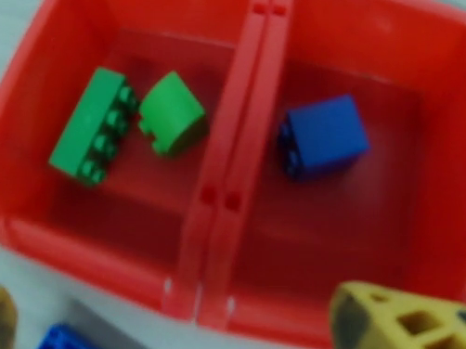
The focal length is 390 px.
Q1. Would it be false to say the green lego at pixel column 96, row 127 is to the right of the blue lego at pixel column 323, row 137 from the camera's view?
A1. yes

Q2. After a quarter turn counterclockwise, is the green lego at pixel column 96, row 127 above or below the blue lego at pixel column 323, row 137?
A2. below

